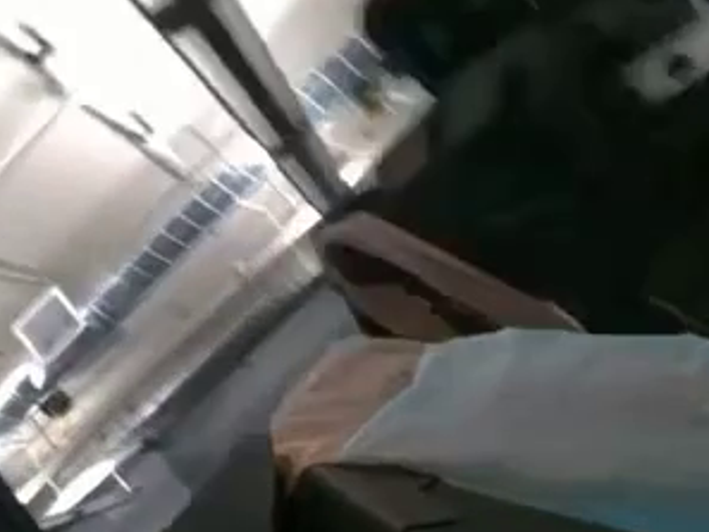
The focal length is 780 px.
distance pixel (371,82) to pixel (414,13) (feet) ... 14.6
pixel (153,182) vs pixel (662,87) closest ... pixel (662,87)
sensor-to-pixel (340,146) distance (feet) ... 15.9
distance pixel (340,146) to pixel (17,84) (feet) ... 7.6
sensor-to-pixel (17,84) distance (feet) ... 9.4
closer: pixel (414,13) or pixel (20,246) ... pixel (414,13)
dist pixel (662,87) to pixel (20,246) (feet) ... 12.5
